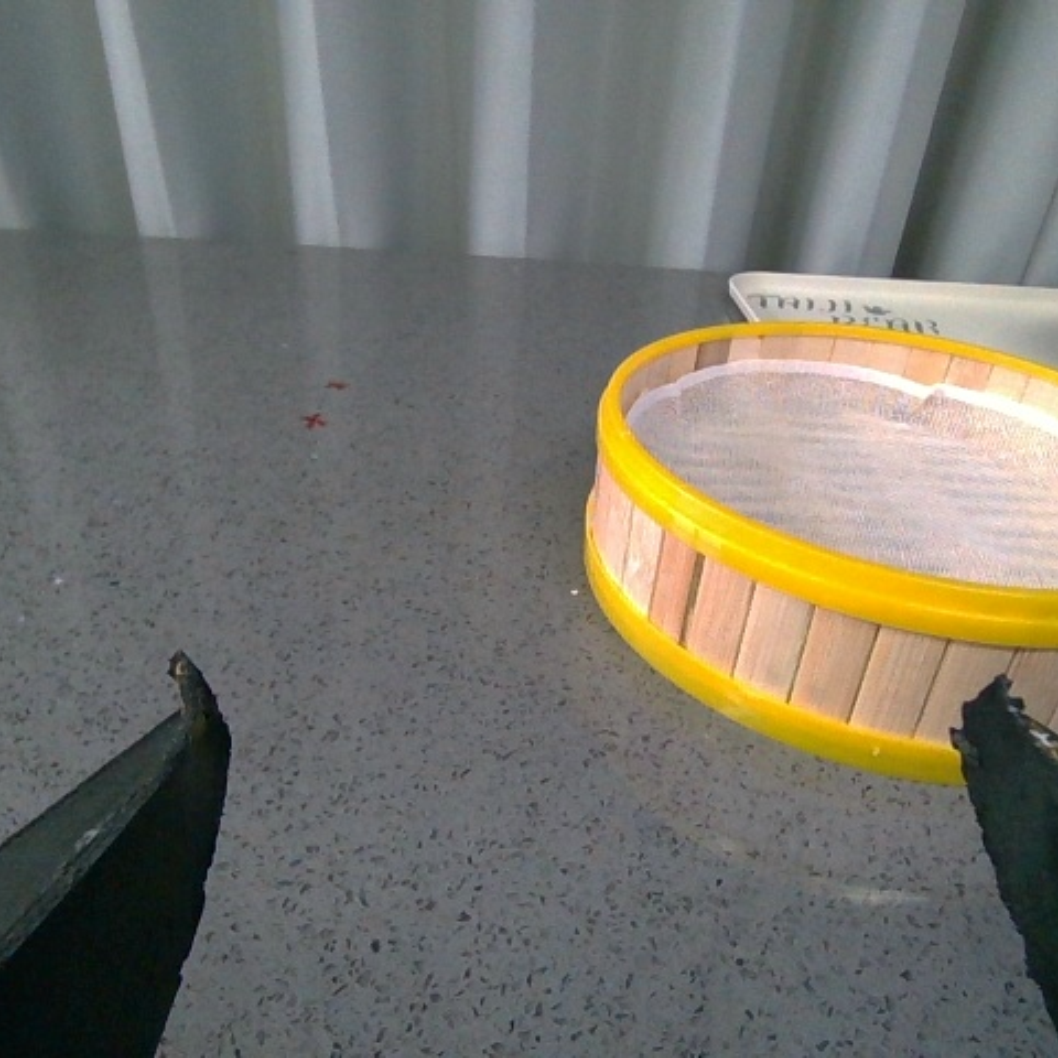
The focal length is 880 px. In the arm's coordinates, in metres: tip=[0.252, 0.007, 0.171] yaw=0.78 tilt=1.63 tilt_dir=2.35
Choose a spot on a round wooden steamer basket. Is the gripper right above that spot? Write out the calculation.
Round wooden steamer basket: pixel (840, 655)
Going straight down, the gripper lands: below the image
Gap right in the image ≈ 0.087 m
Gap up in the image ≈ 0.125 m
Image right, in the arm's axes = (cos(yaw), sin(yaw)) = (cos(0.78), sin(0.78)) = (0.711, 0.703)
Image up, in the arm's axes = (-sin(yaw), cos(yaw)) = (-0.703, 0.711)
Move = gap right * image right + gap up * image up = 0.087 * (0.711, 0.703) + 0.125 * (-0.703, 0.711) = (-0.026, 0.150) m
New position = tip + move = (0.252, 0.007) + (-0.026, 0.150) = (0.226, 0.157) m
Length of the move = sqrt((-0.026)^2 + 0.150^2) = 0.152 m
Lined up (within 0.02 m)? 0.152 >= 0.02, so no
